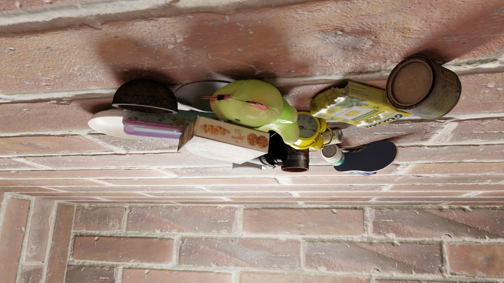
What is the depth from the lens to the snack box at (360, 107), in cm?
74.5
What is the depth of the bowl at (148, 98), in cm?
68.9
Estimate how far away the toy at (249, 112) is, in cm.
70.1
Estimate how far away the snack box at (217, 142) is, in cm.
71.0
